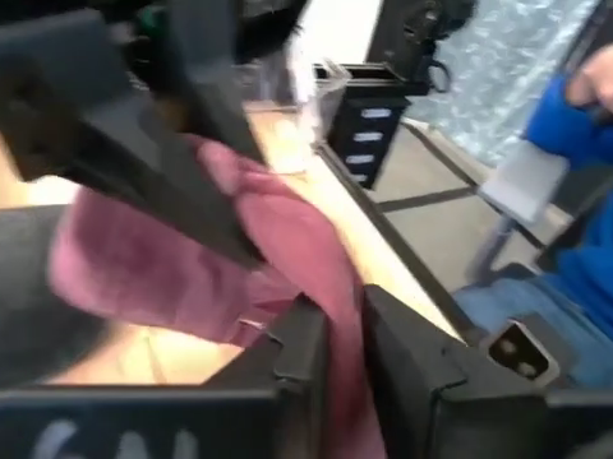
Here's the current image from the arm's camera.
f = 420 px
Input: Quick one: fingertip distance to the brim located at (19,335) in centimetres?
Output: roughly 22.4 centimetres
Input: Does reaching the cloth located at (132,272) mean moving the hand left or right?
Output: left
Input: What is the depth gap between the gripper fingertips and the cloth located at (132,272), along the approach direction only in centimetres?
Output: roughly 2.7 centimetres
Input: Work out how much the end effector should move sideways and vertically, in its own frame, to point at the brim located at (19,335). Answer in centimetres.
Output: left by 18.1 centimetres, down by 8.1 centimetres
